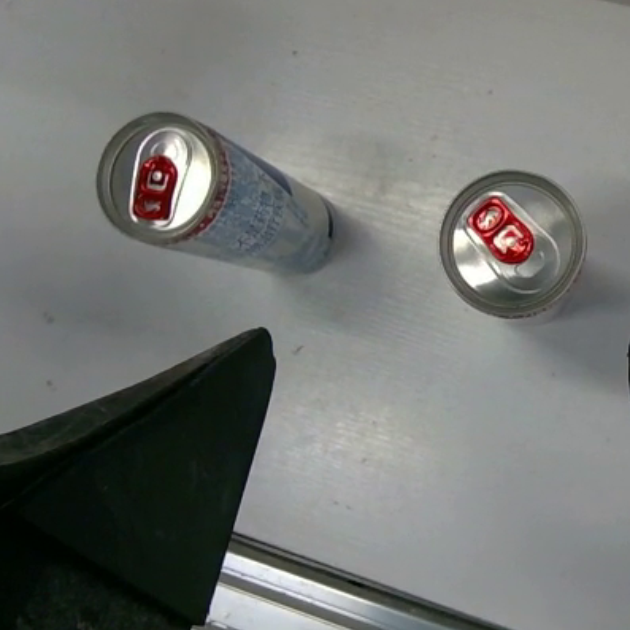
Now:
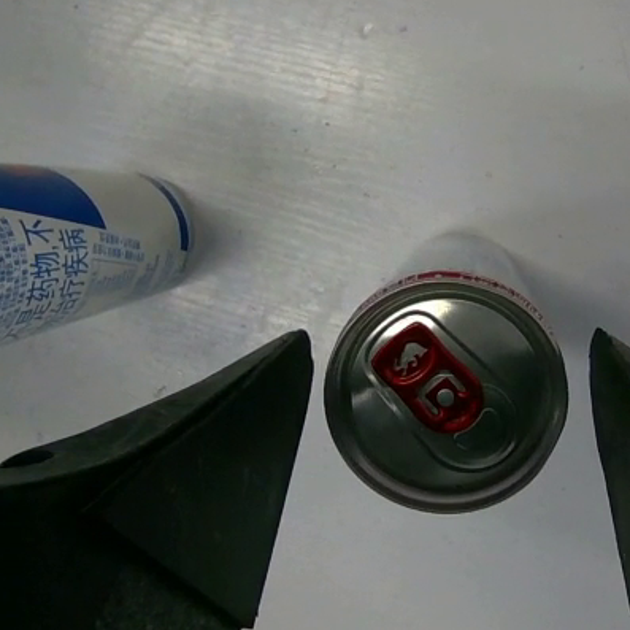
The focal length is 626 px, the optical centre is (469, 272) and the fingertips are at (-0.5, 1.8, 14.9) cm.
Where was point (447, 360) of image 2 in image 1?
[512, 219]
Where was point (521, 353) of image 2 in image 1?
[561, 220]
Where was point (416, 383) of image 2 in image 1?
[493, 232]
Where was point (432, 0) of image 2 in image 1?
[510, 72]
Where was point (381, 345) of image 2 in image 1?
[473, 211]
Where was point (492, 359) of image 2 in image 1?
[542, 222]
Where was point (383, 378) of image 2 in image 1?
[472, 228]
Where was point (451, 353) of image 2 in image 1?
[515, 215]
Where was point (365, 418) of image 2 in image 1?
[461, 260]
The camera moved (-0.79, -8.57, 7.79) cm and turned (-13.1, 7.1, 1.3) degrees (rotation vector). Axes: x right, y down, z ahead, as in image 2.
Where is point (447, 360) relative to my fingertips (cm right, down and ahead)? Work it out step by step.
Same point in image 1: (512, 219)
Lens distortion: small
Corrected for the turn = (512, 219) rotated by (13.1, -7.1, -1.3) degrees = (431, 69)
Disparity in y = 69 - 360 = -291 px
Pixels from centre = 69 - 272 = -203 px
Depth = (focal length · move down - pixels from centre · move ahead) / disparity = (626 · (-8.57) - (-203) · 7.79) / (-291) = (-5364.82 - (-1581.37)) / (-291) = -3783.45 / (-291) = 13.0 cm
Right of the camera = (x - centre x) · depth / focal length = (447 - 469) · 13.0 / 626 = -0.5 cm
Down from the camera = (y - centre y) · depth / focal length = (360 - 272) · 13.0 / 626 = 1.8 cm
Offset = (right, down, depth) - fingertips = (-0.5, 1.8, 13.0) - (-0.5, 1.8, 14.9) = (0.0, 0.0, -1.9) cm
Between the fingers? maybe
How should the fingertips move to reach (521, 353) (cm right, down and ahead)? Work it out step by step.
Same point in image 1: (561, 220)
Lens distortion: small
Corrected for the turn = (561, 220) rotated by (13.1, -7.1, -1.3) degrees = (482, 70)
Disparity in y = 70 - 353 = -283 px
Pixels from centre = 70 - 272 = -202 px
Depth = (focal length · move down - pixels from centre · move ahead) / disparity = (626 · (-8.57) - (-202) · 7.79) / (-283) = (-5364.82 - (-1573.58)) / (-283) = -3791.24 / (-283) = 13.4 cm
Right of the camera = (x - centre x) · depth / focal length = (521 - 469) · 13.4 / 626 = 1.1 cm
Down from the camera = (y - centre y) · depth / focal length = (353 - 272) · 13.4 / 626 = 1.7 cm
Offset = (right, down, depth) - fingertips = (1.1, 1.7, 13.4) - (-0.5, 1.8, 14.9) = (1.6, -0.1, -1.5) cm
Between the fingers? maybe
